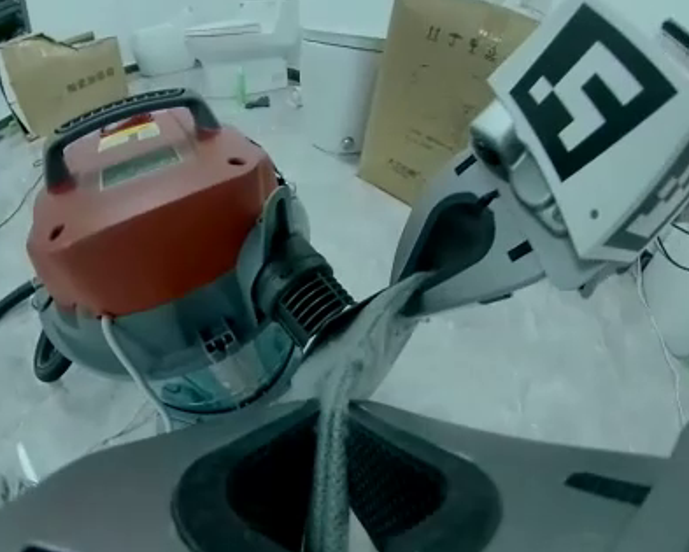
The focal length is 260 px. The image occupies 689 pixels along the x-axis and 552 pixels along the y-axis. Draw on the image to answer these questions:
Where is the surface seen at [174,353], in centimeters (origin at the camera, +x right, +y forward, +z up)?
(-13.0, 17.7, -6.0)

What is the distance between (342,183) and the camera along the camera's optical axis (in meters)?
0.93

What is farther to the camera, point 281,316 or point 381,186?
point 381,186

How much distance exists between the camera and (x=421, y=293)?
0.17m

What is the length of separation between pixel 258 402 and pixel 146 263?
0.33 metres

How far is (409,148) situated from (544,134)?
75.7 cm

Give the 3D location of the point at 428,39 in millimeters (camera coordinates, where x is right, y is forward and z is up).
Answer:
(225, 529, 602)

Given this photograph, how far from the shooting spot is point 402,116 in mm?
709

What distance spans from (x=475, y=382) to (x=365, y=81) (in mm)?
964

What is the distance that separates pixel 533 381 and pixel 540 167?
683mm

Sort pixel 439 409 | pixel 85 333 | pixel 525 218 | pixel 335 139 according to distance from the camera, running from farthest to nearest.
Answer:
1. pixel 335 139
2. pixel 439 409
3. pixel 85 333
4. pixel 525 218

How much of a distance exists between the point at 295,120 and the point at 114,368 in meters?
1.41

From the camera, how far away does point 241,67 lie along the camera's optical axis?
50.39 inches

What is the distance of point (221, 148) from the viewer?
0.17 metres

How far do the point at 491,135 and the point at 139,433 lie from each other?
62.6cm

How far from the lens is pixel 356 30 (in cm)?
70.5

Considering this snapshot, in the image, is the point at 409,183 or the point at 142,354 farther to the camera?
the point at 409,183

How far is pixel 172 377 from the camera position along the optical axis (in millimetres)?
177

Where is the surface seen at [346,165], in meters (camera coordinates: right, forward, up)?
(0.010, 1.012, 0.442)

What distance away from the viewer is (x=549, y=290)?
2.520 ft

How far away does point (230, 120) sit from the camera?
3.859ft

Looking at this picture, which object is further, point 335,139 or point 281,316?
point 335,139

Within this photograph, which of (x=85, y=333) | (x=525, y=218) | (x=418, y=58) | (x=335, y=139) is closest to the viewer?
(x=525, y=218)
